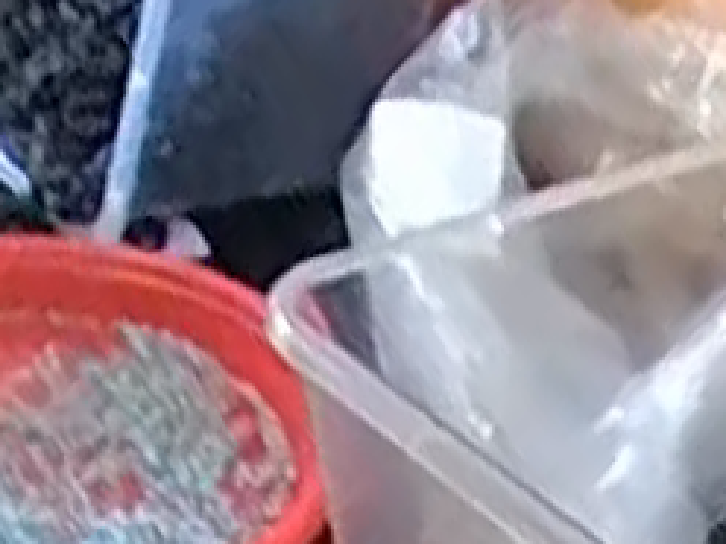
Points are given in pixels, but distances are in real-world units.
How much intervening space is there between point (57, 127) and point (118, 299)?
0.101 metres

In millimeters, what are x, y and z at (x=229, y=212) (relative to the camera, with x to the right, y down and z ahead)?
(-55, -25, 797)

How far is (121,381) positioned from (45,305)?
0.064m

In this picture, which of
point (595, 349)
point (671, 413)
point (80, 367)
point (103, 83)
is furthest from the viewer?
point (103, 83)

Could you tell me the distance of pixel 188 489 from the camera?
2.002 ft

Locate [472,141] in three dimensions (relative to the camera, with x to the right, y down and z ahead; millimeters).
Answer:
(39, -47, 699)

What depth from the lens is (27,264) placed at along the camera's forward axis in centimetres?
74.0

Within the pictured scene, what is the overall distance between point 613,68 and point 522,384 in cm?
16.0

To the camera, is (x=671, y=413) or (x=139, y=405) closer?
(x=671, y=413)

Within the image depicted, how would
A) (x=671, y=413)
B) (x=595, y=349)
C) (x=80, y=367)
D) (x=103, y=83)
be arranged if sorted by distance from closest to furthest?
(x=671, y=413) < (x=595, y=349) < (x=80, y=367) < (x=103, y=83)

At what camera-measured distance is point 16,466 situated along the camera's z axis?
62.2 cm

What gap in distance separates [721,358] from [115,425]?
0.691ft

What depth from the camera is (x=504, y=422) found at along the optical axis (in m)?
0.609

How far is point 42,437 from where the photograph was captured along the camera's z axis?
0.641 metres

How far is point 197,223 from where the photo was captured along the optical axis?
791mm

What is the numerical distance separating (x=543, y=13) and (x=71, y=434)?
0.782 feet

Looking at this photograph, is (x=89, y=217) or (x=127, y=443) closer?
(x=127, y=443)

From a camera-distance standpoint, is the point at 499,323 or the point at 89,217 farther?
the point at 89,217

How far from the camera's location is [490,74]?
0.721 m

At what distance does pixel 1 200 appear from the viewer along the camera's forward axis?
0.802 m

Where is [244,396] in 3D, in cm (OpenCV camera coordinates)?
(-4.1, 4.3, 66.5)

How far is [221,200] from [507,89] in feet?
0.434

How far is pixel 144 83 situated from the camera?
0.720 meters
